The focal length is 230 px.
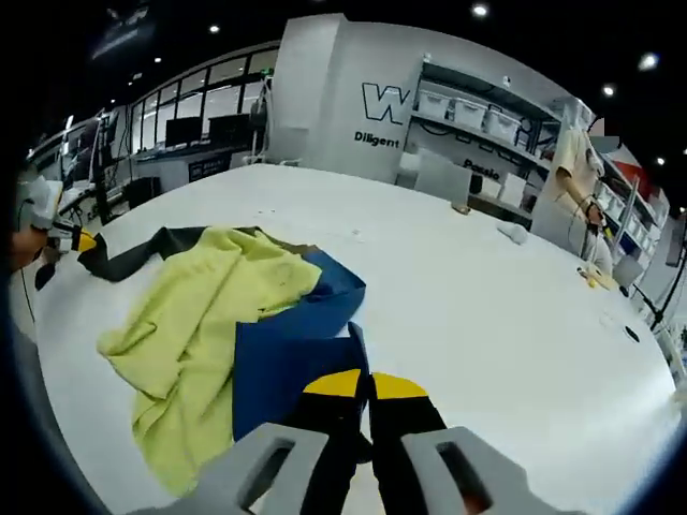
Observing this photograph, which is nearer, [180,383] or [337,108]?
[180,383]

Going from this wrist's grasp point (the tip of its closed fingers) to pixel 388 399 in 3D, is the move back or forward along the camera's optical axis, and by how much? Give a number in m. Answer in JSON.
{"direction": "back", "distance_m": 0.047}

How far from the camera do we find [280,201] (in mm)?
570

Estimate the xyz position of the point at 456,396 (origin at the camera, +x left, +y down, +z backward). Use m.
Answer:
(-0.105, 0.133, -0.191)

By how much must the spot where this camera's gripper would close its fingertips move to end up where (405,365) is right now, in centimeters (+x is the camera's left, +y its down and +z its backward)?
(-4.2, 4.8, -9.4)

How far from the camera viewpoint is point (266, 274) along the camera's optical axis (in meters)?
0.294

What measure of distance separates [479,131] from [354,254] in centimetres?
188.7

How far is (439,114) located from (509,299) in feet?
6.166

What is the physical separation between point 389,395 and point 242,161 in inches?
101.77

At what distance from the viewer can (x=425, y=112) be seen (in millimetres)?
1556

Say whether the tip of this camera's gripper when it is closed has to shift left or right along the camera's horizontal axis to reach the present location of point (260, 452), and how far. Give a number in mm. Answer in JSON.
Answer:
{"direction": "left", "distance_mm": 39}

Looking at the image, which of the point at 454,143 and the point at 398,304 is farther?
the point at 454,143

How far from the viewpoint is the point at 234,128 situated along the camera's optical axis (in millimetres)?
2154

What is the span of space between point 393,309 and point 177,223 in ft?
1.619

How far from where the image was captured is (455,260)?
0.444m

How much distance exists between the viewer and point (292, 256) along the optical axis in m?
0.306

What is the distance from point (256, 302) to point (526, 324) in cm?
41.8

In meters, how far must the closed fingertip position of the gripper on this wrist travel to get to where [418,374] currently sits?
0.116

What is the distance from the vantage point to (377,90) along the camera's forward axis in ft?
6.387

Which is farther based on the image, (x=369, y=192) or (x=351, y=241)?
(x=369, y=192)

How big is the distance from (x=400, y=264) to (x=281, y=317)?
0.236 metres

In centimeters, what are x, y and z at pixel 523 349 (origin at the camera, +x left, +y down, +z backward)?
(-24.8, 12.0, -25.1)

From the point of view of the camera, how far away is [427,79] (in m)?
1.694

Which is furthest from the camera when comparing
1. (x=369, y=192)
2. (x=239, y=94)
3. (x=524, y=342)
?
(x=239, y=94)

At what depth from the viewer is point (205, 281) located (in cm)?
26.0

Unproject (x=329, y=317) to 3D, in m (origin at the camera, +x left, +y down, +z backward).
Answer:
(0.029, 0.055, -0.249)

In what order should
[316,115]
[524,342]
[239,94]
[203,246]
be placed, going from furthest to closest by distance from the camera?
[239,94] > [316,115] > [203,246] > [524,342]
